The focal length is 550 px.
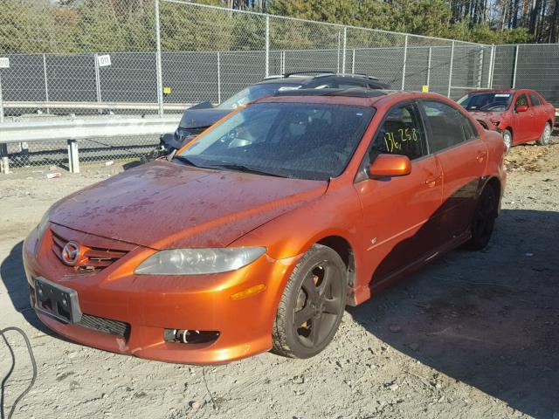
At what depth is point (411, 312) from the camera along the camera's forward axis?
4.16 meters

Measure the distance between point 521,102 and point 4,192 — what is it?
11218mm

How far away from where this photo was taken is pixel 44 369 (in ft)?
10.7

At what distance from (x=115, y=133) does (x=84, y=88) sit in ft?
41.2

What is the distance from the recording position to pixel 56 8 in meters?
10.1

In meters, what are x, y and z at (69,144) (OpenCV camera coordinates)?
(-3.61, -1.12, 9.46)

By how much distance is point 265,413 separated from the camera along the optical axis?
9.46ft

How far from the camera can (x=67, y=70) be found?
18.7 meters

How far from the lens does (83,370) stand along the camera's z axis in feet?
10.7

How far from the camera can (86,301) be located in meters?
2.94

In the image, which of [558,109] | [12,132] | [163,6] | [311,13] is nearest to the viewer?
[12,132]

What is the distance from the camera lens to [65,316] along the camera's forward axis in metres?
3.08

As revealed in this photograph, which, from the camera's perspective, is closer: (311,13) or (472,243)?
(472,243)

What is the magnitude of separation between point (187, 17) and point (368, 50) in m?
7.56

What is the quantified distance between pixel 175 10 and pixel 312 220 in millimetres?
10548

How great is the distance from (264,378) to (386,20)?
3819cm

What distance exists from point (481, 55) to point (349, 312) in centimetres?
1932

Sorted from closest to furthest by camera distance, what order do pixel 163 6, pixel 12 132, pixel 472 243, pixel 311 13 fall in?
1. pixel 472 243
2. pixel 12 132
3. pixel 163 6
4. pixel 311 13

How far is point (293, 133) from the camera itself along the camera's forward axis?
4.19 m

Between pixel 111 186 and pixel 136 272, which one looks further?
pixel 111 186

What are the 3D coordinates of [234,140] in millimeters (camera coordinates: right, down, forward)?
(-363, -554, 4441)

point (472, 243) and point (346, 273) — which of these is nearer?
point (346, 273)

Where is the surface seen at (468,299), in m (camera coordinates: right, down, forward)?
(1.52, 0.73, 4.41)
